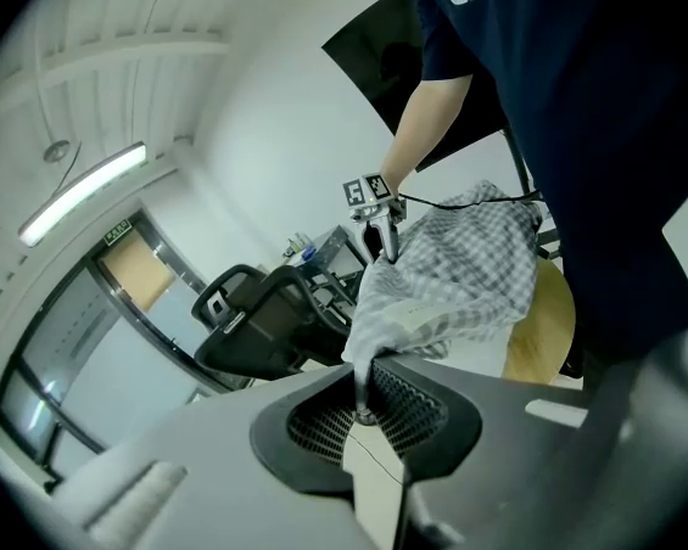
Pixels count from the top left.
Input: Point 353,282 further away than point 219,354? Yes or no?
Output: Yes
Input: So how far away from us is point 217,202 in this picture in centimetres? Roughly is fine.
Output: 190
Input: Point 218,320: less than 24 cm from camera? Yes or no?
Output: No
